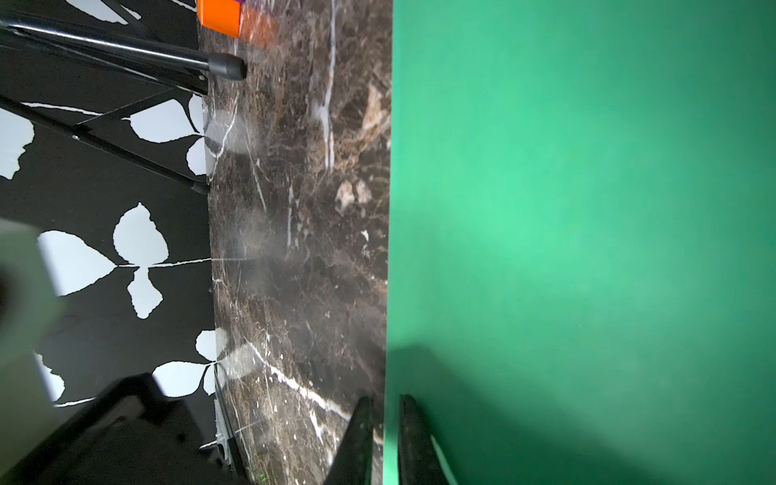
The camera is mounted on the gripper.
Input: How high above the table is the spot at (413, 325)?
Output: approx. 0.0 inches
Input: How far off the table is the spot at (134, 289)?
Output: approx. 4.4 inches
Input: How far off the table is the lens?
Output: approx. 2.5 inches
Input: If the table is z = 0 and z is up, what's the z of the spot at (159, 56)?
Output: approx. 2.3 inches
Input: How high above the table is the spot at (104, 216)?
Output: approx. 5.5 inches
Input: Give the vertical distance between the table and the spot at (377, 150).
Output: approx. 0.0 inches
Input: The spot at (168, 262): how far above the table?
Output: approx. 2.4 inches
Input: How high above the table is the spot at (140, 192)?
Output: approx. 3.6 inches
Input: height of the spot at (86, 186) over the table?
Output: approx. 6.1 inches
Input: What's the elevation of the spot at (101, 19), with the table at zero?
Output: approx. 4.6 inches
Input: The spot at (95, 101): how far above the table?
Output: approx. 5.3 inches
